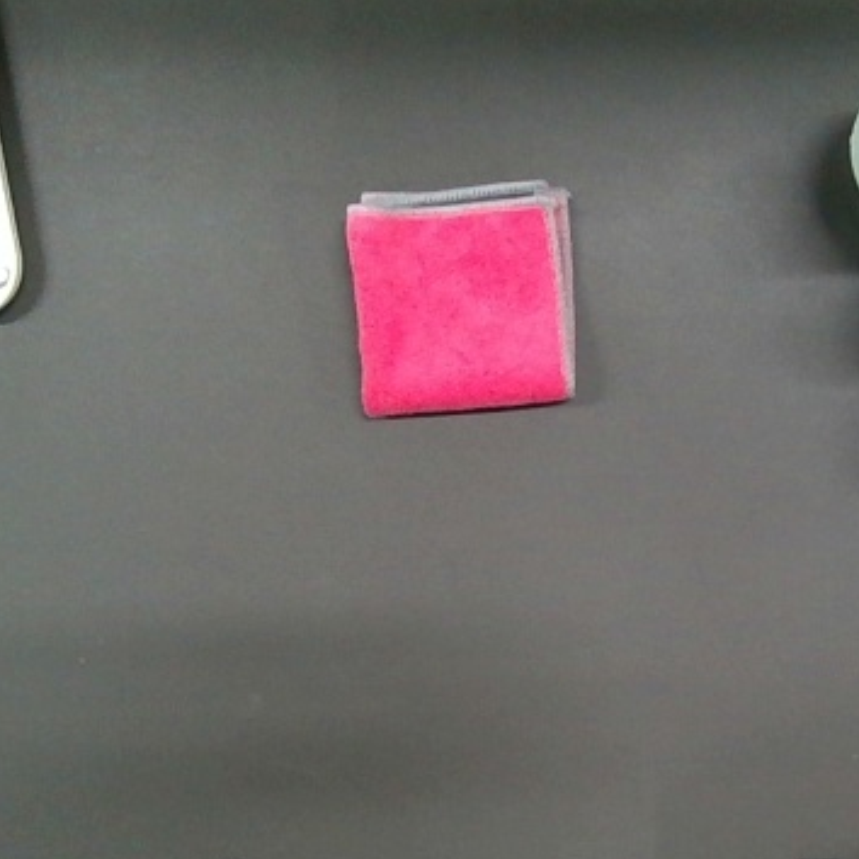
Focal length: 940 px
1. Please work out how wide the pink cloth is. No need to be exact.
Probably around 5 inches.
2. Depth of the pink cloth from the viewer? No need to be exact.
About 21 inches from the camera.
